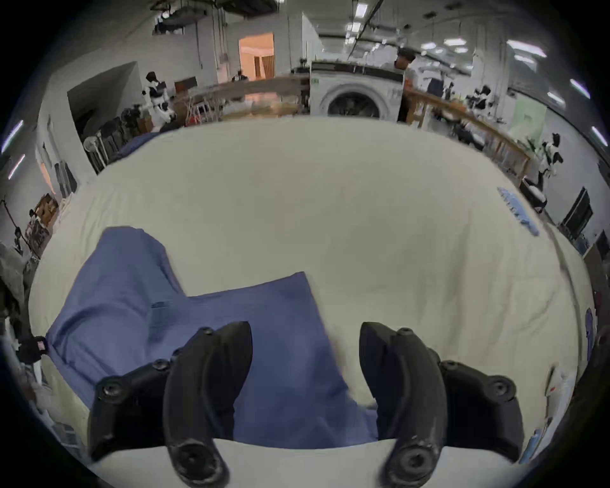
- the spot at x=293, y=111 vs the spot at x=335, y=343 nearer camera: The spot at x=335, y=343
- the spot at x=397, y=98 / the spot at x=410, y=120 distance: 22.4 cm
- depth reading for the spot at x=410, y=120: 93.6 cm
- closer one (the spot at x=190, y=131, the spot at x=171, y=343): The spot at x=171, y=343
